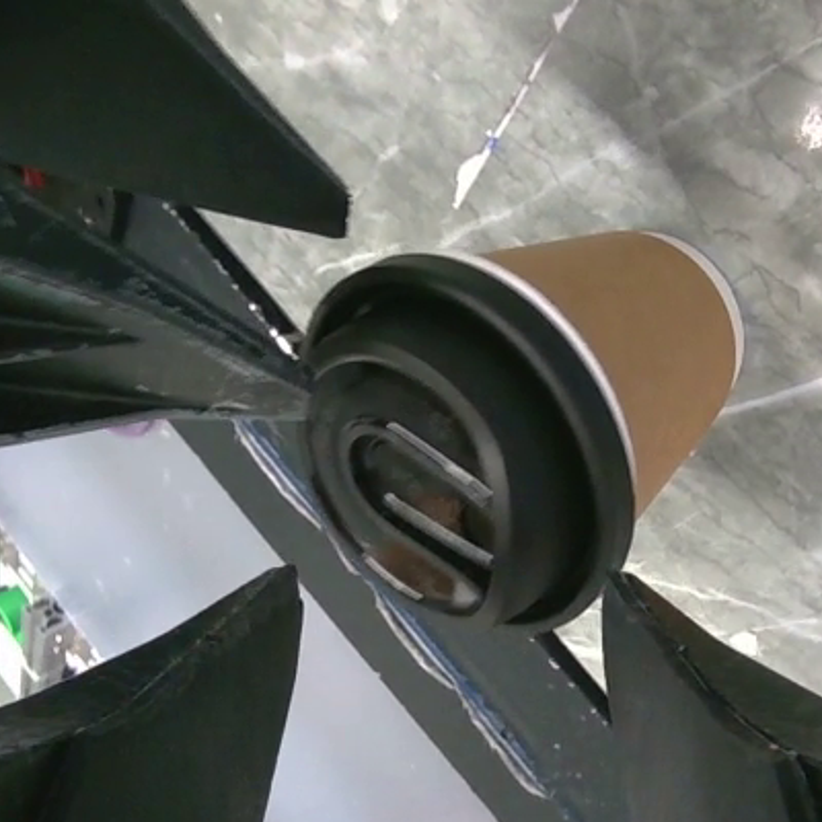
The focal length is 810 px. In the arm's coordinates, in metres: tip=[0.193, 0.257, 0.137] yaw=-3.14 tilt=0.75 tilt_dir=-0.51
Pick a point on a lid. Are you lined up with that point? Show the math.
Lid: pixel (461, 473)
Going straight down, the gripper lands at: (491, 556)
Offset right in the image ≈ -0.010 m
Offset up in the image ≈ 0.014 m
Image right, in the arm's axes = (cos(yaw), sin(yaw)) = (cos(-3.14), sin(-3.14)) = (-1.000, -0.002)
Image up, in the arm's axes = (-sin(yaw), cos(yaw)) = (0.002, -1.000)
Move = offset right × image right + offset up × image up = -0.010 × (-1.000, -0.002) + 0.014 × (0.002, -1.000) = (0.010, -0.014) m
Target = tip + move = (0.193, 0.257) + (0.010, -0.014) = (0.203, 0.243) m
Length of the move = √(0.010² + (-0.014)²) = 0.017 m
Lined up (within 0.02 m)? 0.017 < 0.02, so yes
